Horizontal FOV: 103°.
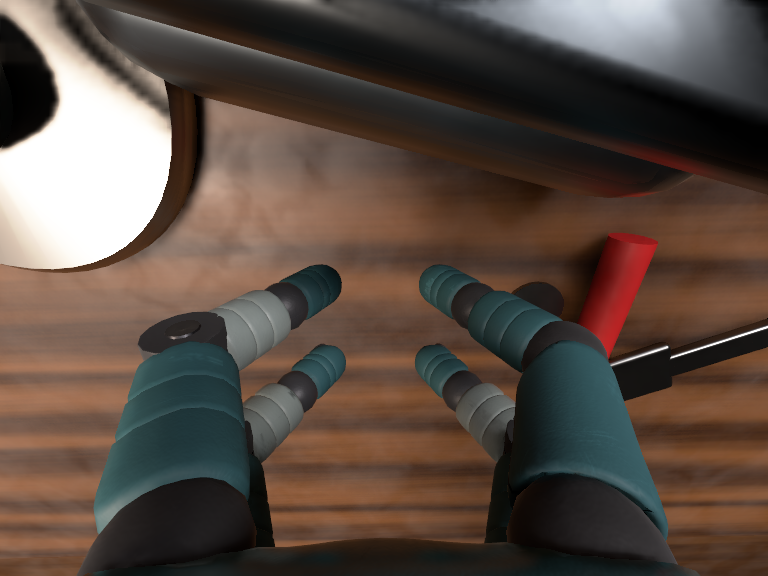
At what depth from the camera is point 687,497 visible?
0.31 meters

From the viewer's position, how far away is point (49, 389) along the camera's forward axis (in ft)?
0.78

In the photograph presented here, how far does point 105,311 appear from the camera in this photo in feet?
0.68

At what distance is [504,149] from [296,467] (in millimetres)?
301

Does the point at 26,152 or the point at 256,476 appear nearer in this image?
the point at 256,476

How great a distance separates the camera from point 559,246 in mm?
193

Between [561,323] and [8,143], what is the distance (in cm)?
24.7

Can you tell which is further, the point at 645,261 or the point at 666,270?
the point at 666,270

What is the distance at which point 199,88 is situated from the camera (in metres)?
0.11

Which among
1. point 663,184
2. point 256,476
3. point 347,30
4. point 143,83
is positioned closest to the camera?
point 347,30

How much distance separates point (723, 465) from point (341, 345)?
1.238 ft

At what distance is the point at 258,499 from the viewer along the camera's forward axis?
0.08 m

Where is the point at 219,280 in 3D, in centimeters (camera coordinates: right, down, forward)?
(-10.6, -0.5, 20.0)

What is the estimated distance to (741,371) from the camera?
0.787 feet

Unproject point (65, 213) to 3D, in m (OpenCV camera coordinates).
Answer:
(-0.169, -0.040, 0.164)

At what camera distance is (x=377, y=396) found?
246 mm

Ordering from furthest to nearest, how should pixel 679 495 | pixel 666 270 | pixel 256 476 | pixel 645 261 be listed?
pixel 679 495 > pixel 666 270 > pixel 645 261 > pixel 256 476

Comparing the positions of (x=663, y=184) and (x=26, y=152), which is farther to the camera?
(x=26, y=152)

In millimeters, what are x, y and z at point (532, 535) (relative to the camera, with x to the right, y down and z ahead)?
(19, 31, 39)

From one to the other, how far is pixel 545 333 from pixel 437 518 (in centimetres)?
33.7

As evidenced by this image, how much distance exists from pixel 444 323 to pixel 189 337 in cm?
17.1

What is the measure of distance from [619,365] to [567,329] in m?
0.20

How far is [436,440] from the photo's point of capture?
269 millimetres
